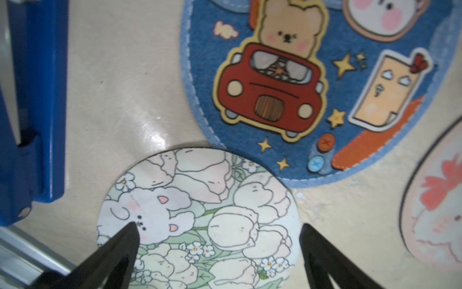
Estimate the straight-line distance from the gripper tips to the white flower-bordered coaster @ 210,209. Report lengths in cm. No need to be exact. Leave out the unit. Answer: 4
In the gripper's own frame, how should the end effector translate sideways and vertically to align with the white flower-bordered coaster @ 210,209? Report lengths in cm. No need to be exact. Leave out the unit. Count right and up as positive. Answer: [-1, -2]
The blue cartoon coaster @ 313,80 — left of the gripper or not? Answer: nope
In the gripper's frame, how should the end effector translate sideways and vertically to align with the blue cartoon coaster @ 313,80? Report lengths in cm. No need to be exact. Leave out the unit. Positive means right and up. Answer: [6, 7]
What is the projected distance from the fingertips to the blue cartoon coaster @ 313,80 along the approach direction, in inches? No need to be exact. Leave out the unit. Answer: 2
